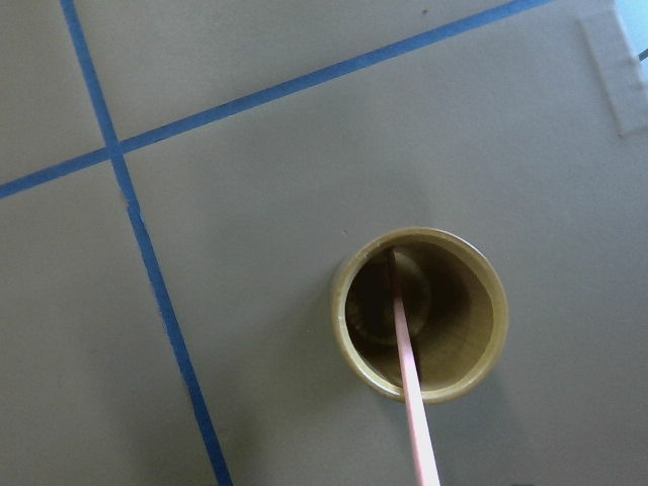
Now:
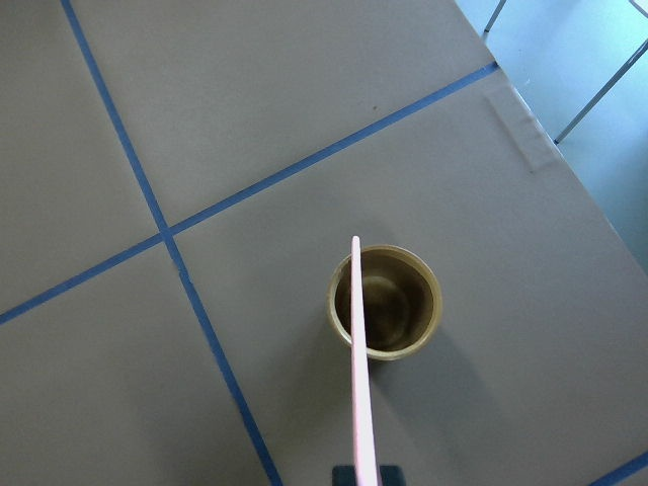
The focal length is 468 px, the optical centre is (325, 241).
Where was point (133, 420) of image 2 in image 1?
[50, 391]
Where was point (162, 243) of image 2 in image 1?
[108, 162]
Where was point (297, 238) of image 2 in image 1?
[292, 181]
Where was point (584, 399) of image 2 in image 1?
[628, 440]
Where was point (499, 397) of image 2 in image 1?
[524, 424]
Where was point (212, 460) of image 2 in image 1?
[148, 453]
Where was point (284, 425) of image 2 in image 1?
[245, 423]
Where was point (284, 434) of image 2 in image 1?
[244, 434]
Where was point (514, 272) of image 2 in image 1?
[573, 268]
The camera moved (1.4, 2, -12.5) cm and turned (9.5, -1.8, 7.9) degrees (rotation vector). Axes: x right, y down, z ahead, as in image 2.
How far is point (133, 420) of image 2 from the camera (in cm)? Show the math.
Same point in image 1: (50, 391)
Lens distortion: small
With the camera's turn undone = (50, 391) rotated by (-9.5, 1.8, -7.9) degrees = (79, 517)
Disparity in y = 517 - 420 = 97 px
Pixels from centre = 517 - 241 = 276 px
Depth = (focal length * move down - pixels from centre * move ahead) / disparity = (468 * 2 - 276 * (-12.5)) / 97 = (936 - (-3450)) / 97 = 4386 / 97 = 45.2 cm
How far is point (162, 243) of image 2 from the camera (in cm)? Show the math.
Same point in image 1: (108, 162)
Lens distortion: small
With the camera's turn undone = (108, 162) rotated by (-9.5, 1.8, -7.9) degrees = (124, 269)
Disparity in x = 124 - 162 = -38 px
Pixels from centre = 124 - 325 = -201 px
Depth = (focal length * move right - pixels from centre * move ahead) / disparity = (468 * 1.4 - (-201) * (-12.5)) / (-38) = (655.2 - 2512.5) / (-38) = -1857.3 / (-38) = 48.9 cm
